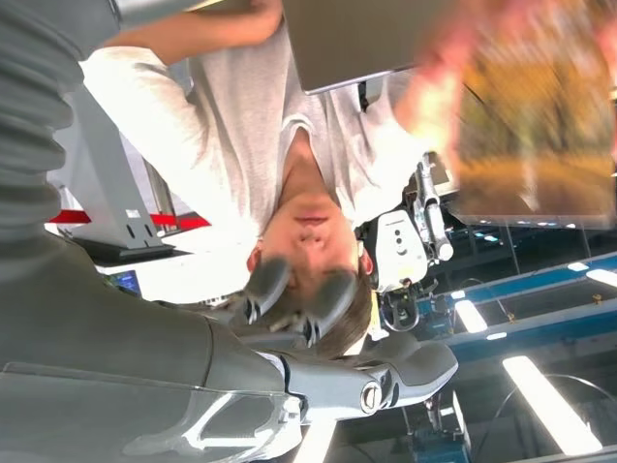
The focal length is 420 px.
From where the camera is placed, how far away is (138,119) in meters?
0.564

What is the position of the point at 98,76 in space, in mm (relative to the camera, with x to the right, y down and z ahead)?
(-260, -194, 542)

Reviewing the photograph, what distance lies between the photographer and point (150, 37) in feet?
1.810

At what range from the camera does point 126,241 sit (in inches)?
52.69

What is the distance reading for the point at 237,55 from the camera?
618 millimetres

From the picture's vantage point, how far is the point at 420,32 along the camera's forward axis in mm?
301

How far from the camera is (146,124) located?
0.566 metres

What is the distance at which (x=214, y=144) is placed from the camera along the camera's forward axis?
1.952ft

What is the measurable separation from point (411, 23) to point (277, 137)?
0.323 m

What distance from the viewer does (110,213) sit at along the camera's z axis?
4.320ft

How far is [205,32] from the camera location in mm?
585

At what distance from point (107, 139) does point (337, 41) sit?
127.7 cm

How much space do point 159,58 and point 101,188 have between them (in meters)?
0.863

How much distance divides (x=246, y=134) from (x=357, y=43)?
322 mm

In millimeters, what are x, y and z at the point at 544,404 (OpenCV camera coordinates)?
(1420, 1040, 2371)

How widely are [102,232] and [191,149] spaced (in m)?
0.893

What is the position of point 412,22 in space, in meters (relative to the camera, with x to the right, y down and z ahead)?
(0.077, -0.154, 0.304)
